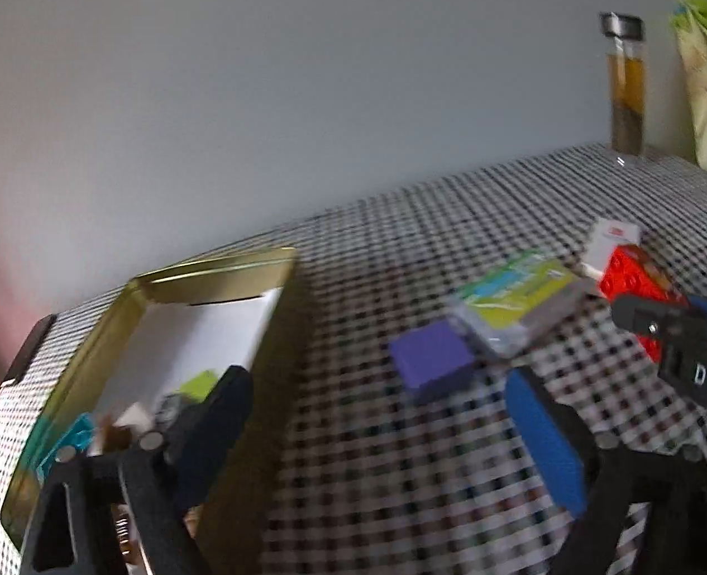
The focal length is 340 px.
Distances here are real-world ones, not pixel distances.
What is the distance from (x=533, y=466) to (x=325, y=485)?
112 mm

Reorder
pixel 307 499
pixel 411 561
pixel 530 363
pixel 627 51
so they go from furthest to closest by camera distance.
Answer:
pixel 627 51 → pixel 530 363 → pixel 307 499 → pixel 411 561

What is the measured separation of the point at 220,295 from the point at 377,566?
27.0 centimetres

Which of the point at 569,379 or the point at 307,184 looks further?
the point at 307,184

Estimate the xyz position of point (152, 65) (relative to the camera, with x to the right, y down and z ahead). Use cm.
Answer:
(-26.2, -27.5, 31.1)

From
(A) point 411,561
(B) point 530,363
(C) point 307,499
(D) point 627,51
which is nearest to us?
(A) point 411,561

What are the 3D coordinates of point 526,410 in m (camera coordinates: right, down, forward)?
(0.053, 0.039, 0.091)

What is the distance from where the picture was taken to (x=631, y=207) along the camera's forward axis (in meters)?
0.283

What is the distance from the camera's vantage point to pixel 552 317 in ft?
0.662

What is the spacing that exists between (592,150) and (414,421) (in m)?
0.509

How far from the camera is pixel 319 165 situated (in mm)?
418

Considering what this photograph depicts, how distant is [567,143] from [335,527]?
556 mm

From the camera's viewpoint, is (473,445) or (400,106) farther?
(400,106)

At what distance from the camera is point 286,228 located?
0.439 meters

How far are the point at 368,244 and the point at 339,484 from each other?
0.798 feet

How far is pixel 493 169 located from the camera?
0.433m

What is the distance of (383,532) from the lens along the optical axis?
138 millimetres

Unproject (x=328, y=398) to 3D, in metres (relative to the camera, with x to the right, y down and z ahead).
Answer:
(-0.017, 0.072, 0.216)

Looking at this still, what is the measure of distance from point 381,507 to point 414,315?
0.144 metres

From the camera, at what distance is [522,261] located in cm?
22.8

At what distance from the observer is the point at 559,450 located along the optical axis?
0.068m

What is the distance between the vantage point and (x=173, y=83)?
0.331m
